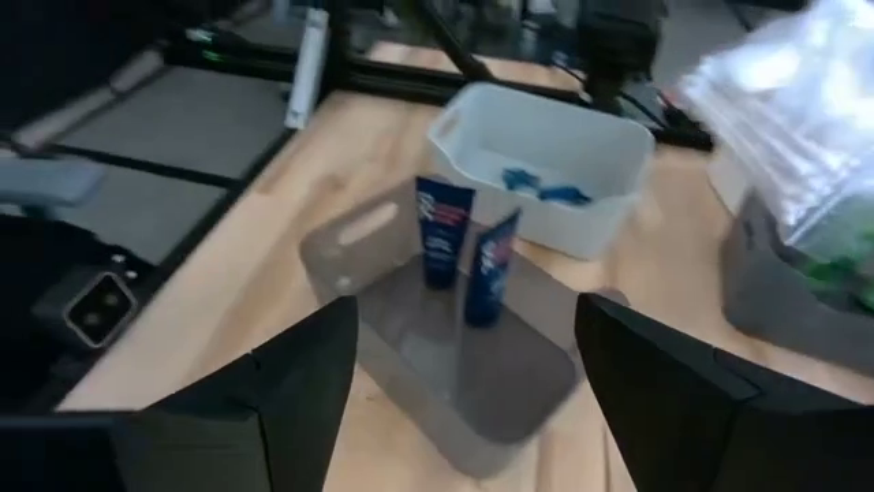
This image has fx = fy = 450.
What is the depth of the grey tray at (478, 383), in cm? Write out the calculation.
Physical size ≈ 20.2 cm
Edges: (356, 209), (548, 416)
Size in the image = √((548 - 356)² + (416 - 209)²) = 282 px
Depth = focal length × physical size / size in the image = 450 × 20.2 / 282 = 32.2 cm
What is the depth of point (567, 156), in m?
0.485
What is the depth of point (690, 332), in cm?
36.4
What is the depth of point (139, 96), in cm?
226.1
